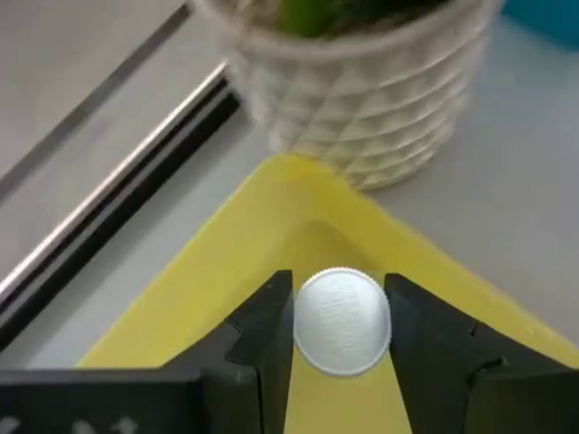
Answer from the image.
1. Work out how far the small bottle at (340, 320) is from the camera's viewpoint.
Close to 9.7 cm.
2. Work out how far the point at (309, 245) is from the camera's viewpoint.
Close to 24.2 cm.
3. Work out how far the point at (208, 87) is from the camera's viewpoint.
Close to 28.2 cm.
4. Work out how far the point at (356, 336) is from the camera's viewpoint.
Close to 9.6 cm.
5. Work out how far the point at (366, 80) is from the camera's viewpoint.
Close to 14.4 cm.
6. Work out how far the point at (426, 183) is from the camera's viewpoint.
Close to 24.0 cm.
